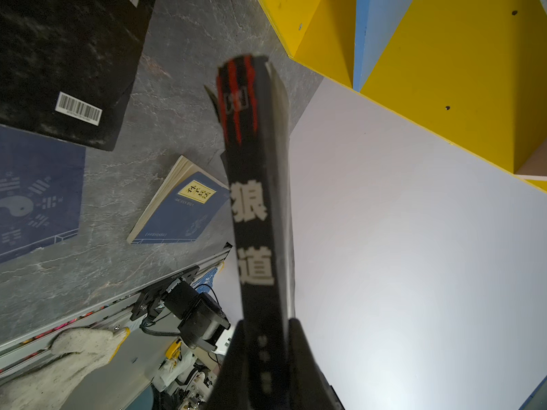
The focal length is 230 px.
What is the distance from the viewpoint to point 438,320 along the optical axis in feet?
2.38

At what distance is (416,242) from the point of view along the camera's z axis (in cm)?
72.5

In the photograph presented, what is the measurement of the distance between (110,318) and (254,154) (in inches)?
17.79

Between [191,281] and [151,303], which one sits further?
[191,281]

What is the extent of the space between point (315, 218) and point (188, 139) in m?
0.55

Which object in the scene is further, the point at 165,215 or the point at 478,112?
the point at 478,112

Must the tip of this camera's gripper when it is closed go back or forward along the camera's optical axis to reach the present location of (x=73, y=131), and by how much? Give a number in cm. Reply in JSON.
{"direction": "forward", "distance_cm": 4.5}

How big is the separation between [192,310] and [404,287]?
24.80 inches

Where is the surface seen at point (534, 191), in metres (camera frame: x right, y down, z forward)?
(0.707, -0.034, 0.659)

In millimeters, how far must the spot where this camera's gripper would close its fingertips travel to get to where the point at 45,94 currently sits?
160

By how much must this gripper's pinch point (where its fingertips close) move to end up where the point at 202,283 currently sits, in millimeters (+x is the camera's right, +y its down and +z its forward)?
(-218, 179, 618)

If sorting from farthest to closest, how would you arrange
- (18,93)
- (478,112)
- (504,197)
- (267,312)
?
(504,197)
(478,112)
(18,93)
(267,312)

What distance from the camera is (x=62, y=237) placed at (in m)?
0.20

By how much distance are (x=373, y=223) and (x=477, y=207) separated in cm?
27.8

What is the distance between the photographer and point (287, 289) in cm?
7.5

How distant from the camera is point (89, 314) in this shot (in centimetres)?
31.9

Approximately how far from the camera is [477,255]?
2.279 ft

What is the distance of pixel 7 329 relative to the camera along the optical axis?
217 millimetres

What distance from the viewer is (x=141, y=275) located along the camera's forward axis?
386 millimetres

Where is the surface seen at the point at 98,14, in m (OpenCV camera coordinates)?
(-0.101, -0.103, 0.127)

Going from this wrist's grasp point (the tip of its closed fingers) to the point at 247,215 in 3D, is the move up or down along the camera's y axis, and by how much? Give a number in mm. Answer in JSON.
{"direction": "up", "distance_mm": 47}

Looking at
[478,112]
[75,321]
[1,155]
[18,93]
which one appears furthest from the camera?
[478,112]

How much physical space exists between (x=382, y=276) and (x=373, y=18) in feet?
2.30

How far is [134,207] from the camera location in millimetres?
283

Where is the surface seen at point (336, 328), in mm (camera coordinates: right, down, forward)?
(209, 384, 787)

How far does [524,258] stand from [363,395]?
0.61m
